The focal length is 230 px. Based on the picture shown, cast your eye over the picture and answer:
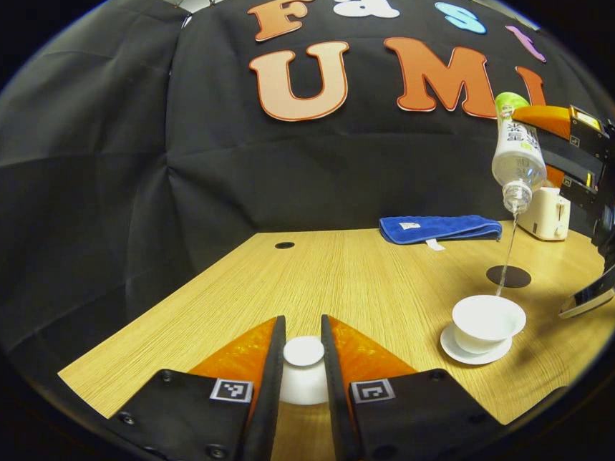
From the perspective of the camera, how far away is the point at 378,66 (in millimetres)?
492

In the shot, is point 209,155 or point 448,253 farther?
point 209,155

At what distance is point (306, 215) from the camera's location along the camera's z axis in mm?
729

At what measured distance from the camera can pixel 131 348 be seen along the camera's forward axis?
200mm

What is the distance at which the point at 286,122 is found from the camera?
24.05 inches

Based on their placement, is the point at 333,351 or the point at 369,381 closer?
the point at 369,381

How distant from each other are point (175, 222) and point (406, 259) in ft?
2.282

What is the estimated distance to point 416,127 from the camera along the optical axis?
0.547 metres

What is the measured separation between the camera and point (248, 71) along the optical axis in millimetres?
546

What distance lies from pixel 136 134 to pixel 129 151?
67 mm

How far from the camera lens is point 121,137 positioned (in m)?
0.409

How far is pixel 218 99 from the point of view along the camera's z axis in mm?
579

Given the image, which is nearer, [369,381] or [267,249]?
[369,381]

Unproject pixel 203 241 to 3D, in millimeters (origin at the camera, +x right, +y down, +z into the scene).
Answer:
(-364, 46, 746)

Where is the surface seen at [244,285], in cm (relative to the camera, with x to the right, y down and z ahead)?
(-12.1, 12.1, 42.0)

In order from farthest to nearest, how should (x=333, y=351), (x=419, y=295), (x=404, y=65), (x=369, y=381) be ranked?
(x=404, y=65)
(x=419, y=295)
(x=333, y=351)
(x=369, y=381)

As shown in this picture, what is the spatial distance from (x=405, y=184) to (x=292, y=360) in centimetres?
64.7

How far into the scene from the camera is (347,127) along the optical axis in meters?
0.595

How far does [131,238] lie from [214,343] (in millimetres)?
450

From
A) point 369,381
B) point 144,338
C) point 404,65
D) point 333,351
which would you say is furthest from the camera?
point 404,65

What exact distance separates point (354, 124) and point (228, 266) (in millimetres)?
554

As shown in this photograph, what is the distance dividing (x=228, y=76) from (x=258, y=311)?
0.762m

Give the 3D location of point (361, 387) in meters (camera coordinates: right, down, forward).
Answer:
(0.021, 0.068, 0.066)
